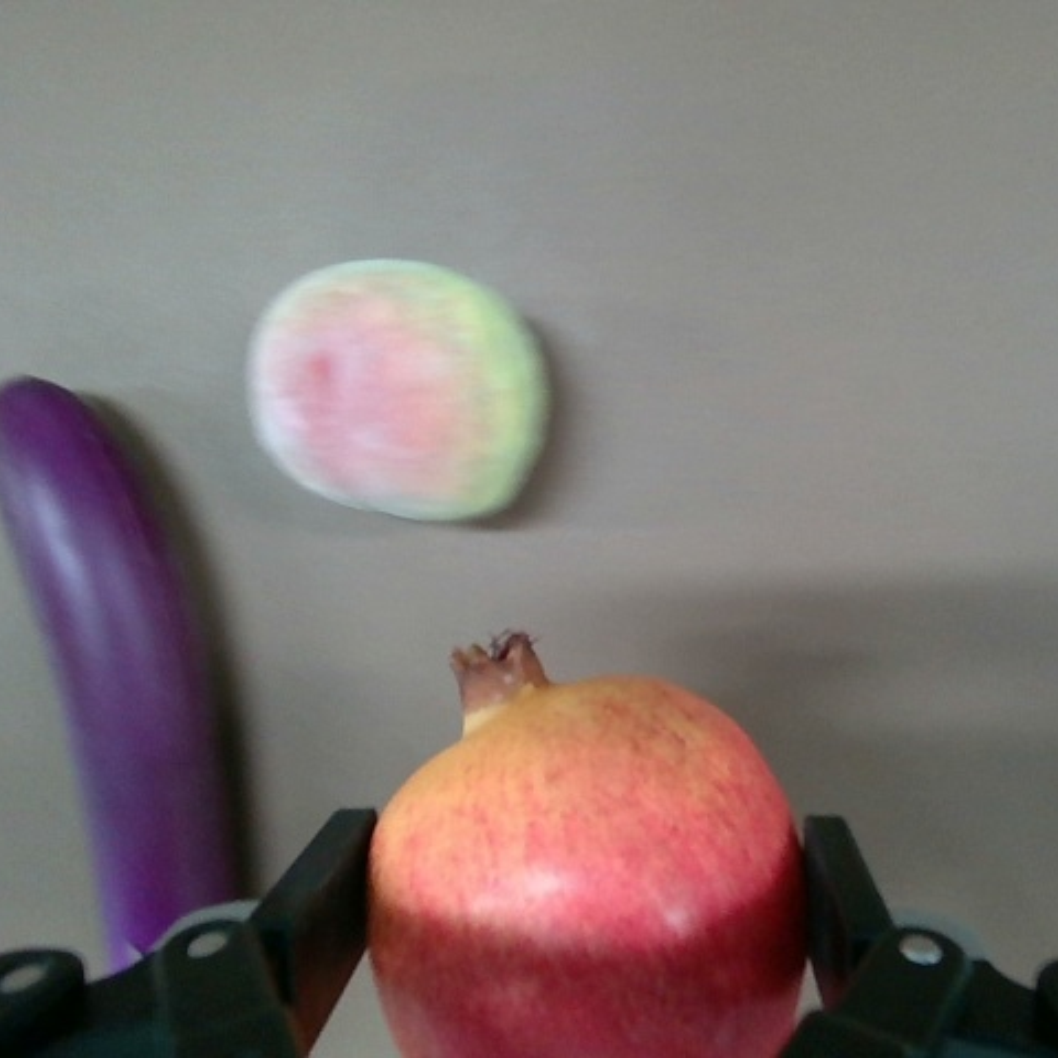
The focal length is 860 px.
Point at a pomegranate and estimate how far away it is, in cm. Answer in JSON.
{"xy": [587, 876], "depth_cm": 11.8}
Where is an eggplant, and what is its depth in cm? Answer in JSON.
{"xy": [98, 556], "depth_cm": 24.4}
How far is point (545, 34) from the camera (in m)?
0.269
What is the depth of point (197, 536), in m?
0.280
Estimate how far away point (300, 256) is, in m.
0.274
